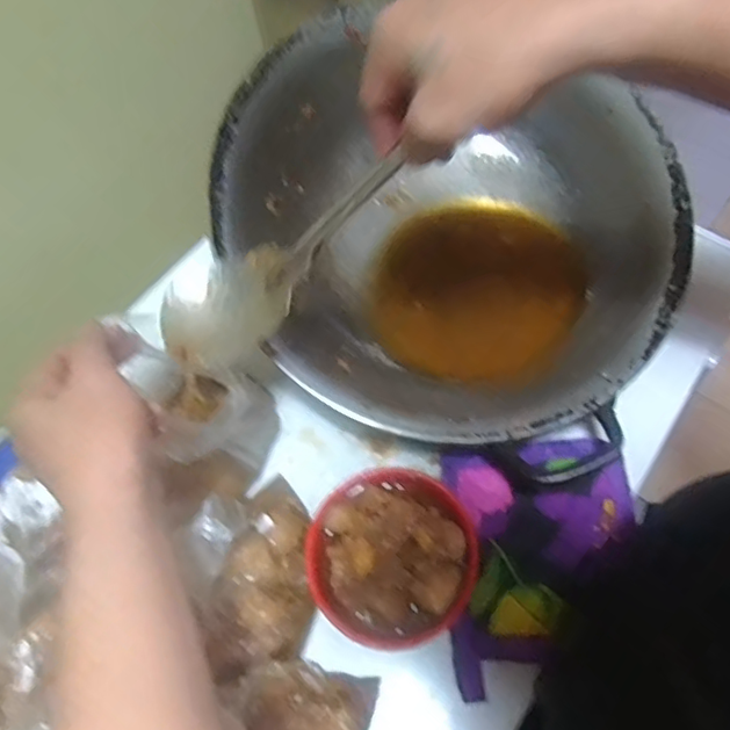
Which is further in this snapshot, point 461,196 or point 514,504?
point 461,196

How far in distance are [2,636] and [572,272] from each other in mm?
569

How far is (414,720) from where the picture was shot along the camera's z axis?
690 mm

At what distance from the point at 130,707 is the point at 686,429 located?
56.21 inches

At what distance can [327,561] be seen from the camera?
1.656 ft

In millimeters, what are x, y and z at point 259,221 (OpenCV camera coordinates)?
(-98, -135, 611)

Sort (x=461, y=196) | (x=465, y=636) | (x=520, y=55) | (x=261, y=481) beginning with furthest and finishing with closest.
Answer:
(x=461, y=196) → (x=261, y=481) → (x=465, y=636) → (x=520, y=55)

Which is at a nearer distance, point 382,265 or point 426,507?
point 426,507

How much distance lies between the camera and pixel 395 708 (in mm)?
696

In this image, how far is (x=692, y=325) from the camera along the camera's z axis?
63.2 centimetres

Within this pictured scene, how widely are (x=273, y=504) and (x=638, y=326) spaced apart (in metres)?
0.351

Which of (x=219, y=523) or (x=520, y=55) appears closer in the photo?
(x=520, y=55)

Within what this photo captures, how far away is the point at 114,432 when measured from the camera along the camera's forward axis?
379 mm

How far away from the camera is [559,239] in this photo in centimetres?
65.6

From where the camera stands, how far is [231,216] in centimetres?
56.4

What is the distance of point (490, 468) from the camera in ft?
1.917

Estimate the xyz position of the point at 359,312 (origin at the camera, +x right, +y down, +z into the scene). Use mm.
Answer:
(-5, -52, 644)

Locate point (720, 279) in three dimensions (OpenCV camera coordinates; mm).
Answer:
(363, -88, 642)

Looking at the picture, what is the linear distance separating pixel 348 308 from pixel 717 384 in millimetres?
1126

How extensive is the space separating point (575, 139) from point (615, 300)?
0.182m

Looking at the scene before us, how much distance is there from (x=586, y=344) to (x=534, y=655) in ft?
0.863

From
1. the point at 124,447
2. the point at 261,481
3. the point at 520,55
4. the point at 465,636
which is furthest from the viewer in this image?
the point at 261,481

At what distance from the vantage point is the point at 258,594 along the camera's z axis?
0.523m
